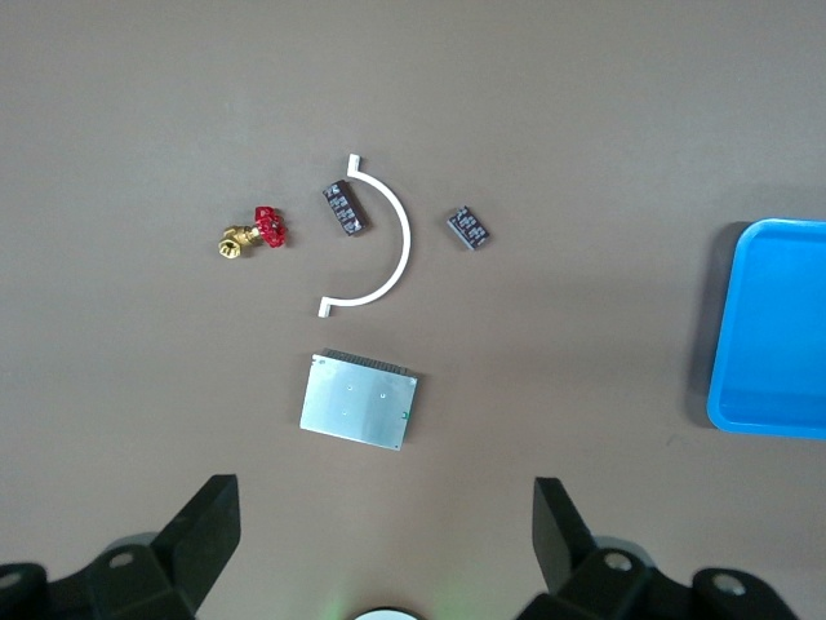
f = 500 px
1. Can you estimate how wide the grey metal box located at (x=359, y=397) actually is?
Approx. 0.129m
